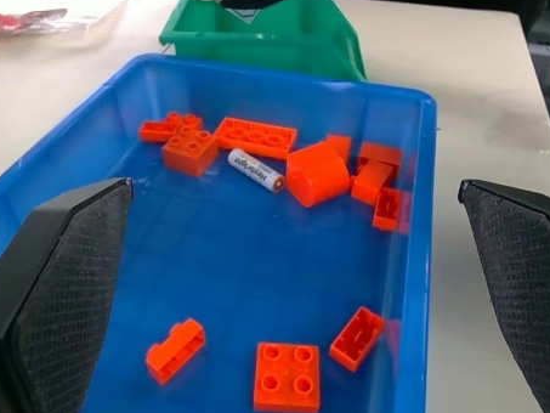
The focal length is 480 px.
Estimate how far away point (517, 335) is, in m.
0.080
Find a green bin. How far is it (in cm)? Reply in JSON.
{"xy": [315, 52], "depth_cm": 36.4}
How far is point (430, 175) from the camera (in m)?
0.264
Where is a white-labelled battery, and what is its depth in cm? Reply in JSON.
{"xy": [255, 169], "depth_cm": 32.9}
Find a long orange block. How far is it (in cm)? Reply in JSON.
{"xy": [165, 357], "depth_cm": 22.4}
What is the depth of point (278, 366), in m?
0.223
